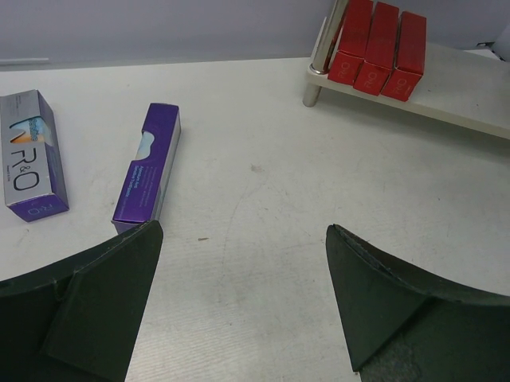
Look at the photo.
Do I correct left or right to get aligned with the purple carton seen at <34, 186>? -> For the purple carton seen at <34, 186>, it's left.
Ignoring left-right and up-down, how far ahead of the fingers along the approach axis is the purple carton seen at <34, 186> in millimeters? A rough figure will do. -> Still 140 millimeters.
